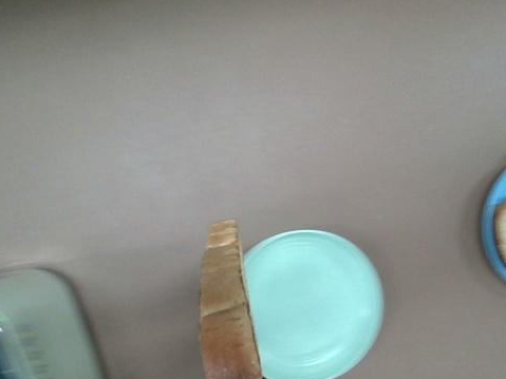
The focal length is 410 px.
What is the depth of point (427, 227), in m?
0.543
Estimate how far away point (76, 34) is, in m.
0.472
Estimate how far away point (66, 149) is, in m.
0.482
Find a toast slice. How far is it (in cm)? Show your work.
Position in the image: (231, 366)
Edge pixels: (200, 325), (250, 317)
Apparent span = sqrt((250 - 200)^2 + (325 - 317)^2) = 51 px
Physical span: about 1.7 cm
Depth = focal length * physical span / apparent span = 410 * 1.7 / 51 = 13.7 cm
